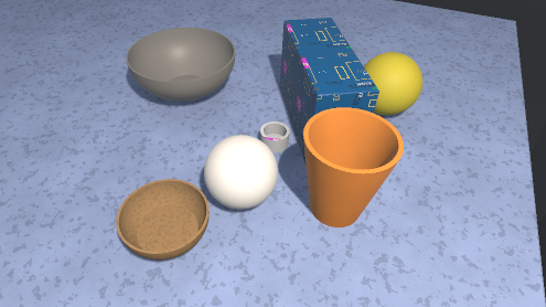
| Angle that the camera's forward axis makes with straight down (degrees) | 46° |
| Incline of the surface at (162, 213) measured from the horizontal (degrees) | 1° |
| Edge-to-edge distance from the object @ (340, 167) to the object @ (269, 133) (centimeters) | 6.1 centimetres |
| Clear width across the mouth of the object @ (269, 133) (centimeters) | 2.5 centimetres |
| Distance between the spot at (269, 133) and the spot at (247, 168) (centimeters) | 12.2 centimetres |
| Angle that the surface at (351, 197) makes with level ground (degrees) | 80° |
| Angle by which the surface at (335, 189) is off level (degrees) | 80° |
